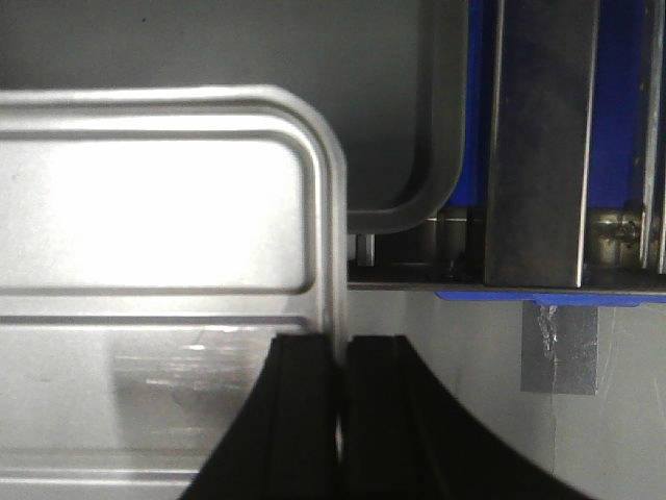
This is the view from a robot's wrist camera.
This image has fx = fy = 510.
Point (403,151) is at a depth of 25 cm.
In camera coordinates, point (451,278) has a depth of 25 cm.
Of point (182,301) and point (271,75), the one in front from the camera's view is point (182,301).
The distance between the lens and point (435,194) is 23 cm.
